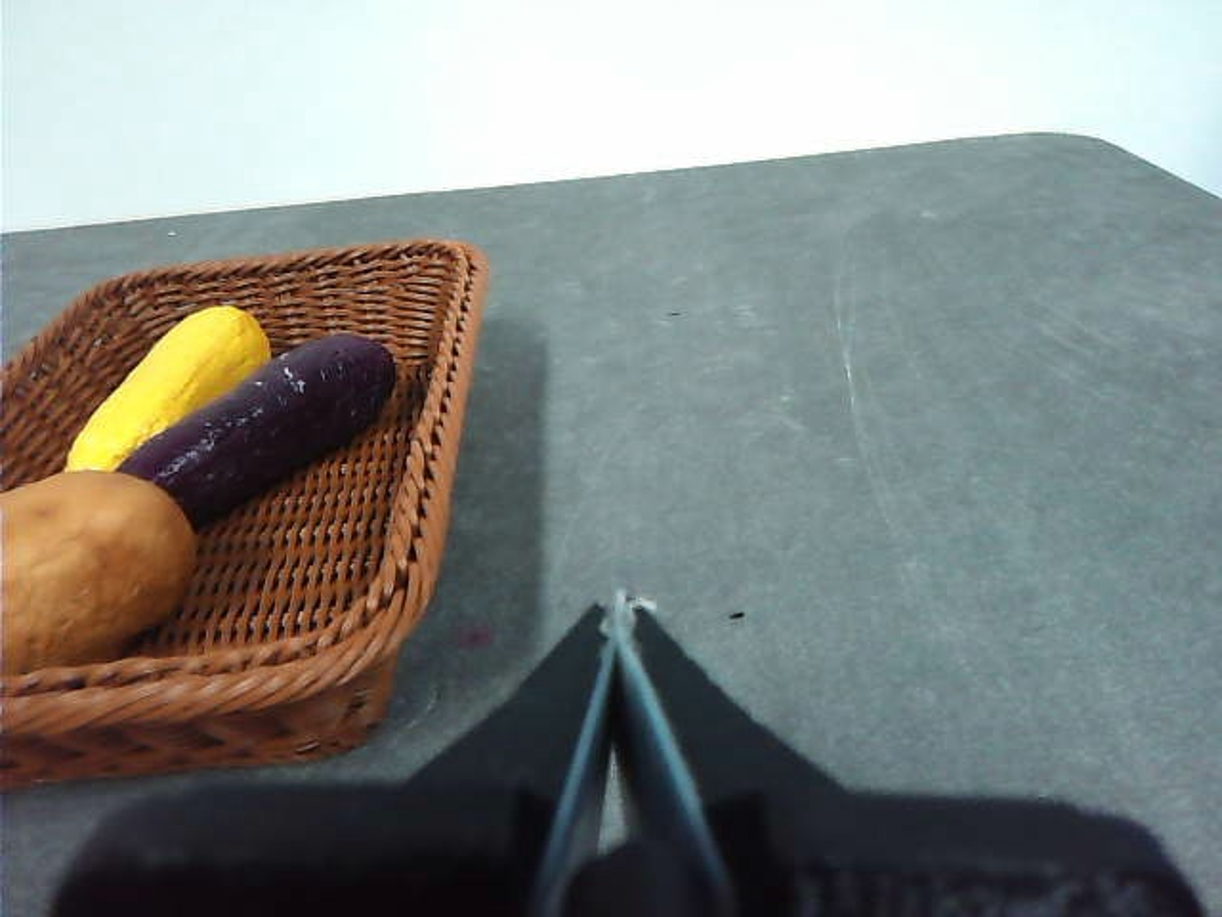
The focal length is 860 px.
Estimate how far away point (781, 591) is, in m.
0.300
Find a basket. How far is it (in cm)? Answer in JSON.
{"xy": [270, 669], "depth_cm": 20.3}
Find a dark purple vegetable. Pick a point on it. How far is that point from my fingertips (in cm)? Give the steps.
Where the fingertips would meet: pixel (625, 621), depth ~ 13.4 cm
Dark purple vegetable: pixel (325, 390), depth ~ 35.4 cm
Forward = object depth - fingertip depth = 35.4 - 13.4 = 22.0 cm
Right of the fingertips ~ -12.3 cm
Down from the fingertips ~ -5.3 cm
Total distance = sqrt(forward**2 + right**2 + down**2) = sqrt(22.0**2 + (-12.3)**2 + (-5.3)**2) = 25.8 cm
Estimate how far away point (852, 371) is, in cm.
41.8
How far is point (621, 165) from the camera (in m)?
0.710
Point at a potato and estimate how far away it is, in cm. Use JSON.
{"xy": [100, 545], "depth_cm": 25.1}
